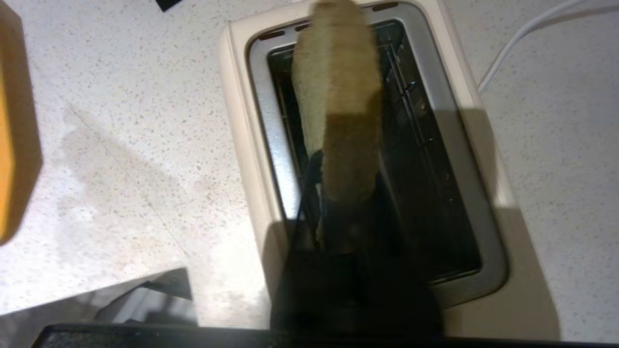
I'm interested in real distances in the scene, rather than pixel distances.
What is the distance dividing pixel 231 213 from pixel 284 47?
0.638ft

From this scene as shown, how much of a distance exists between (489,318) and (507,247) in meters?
0.032

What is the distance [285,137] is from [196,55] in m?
0.242

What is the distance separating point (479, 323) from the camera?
0.445 ft

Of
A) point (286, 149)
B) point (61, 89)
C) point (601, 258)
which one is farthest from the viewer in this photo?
point (61, 89)

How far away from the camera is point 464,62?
0.151 meters

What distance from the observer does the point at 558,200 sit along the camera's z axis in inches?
12.11

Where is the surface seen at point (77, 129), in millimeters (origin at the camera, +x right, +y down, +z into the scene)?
(-245, -46, 323)

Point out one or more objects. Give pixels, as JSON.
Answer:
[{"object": "green-tinted bread", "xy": [339, 92]}]

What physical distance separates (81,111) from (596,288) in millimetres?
540

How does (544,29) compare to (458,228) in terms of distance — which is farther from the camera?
(544,29)

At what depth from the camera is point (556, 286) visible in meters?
0.295

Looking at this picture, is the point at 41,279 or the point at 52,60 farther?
the point at 52,60

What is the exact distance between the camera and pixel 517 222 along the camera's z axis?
141 mm

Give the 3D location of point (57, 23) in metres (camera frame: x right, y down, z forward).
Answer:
(-0.282, -0.167, 0.343)

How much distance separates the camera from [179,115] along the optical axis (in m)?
0.325

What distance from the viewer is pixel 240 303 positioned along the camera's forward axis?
11.61 inches

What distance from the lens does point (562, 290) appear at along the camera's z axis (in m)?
0.294
